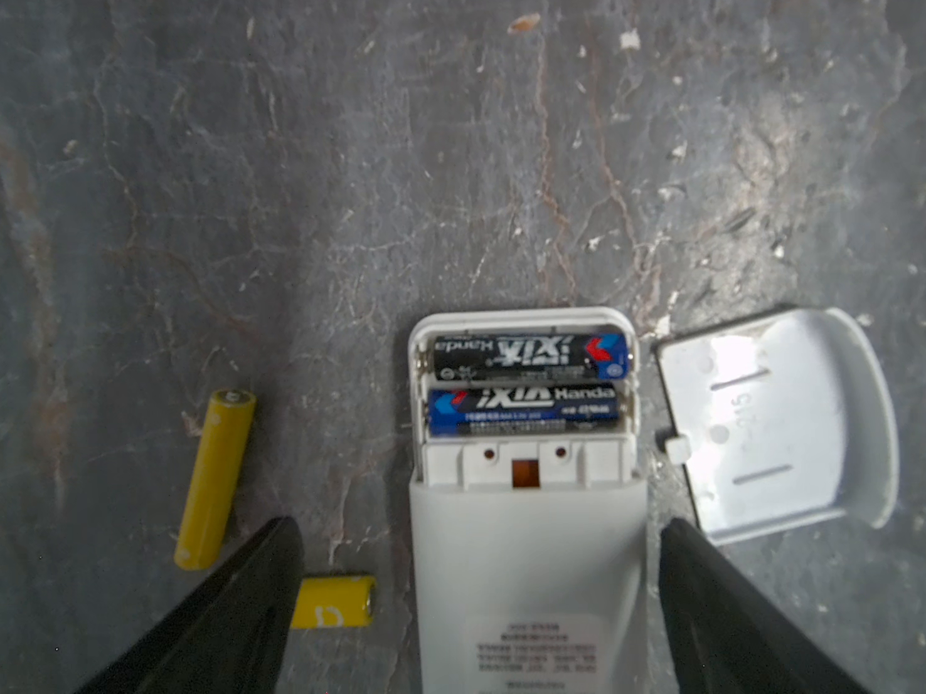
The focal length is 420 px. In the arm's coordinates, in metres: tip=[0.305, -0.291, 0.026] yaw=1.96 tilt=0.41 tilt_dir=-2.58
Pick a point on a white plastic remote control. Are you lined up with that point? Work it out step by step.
White plastic remote control: pixel (529, 567)
Spot straight below the gripper: (472, 548)
Error right in the image ≈ 0.013 m
Error up in the image ≈ -0.003 m
Image right, in the arm's axes = (cos(yaw), sin(yaw)) = (cos(1.96), sin(1.96)) = (-0.379, 0.925)
Image up, in the arm's axes = (-sin(yaw), cos(yaw)) = (-0.925, -0.379)
Move = error right * image right + error up * image up = 0.013 * (-0.379, 0.925) + (-0.003) * (-0.925, -0.379) = (-0.002, 0.013) m
New position = tip + move = (0.305, -0.291) + (-0.002, 0.013) = (0.303, -0.278) m
Length of the move = sqrt((-0.002)^2 + 0.013^2) = 0.013 m
Lined up (within 0.02 m)? 0.013 < 0.02, so yes
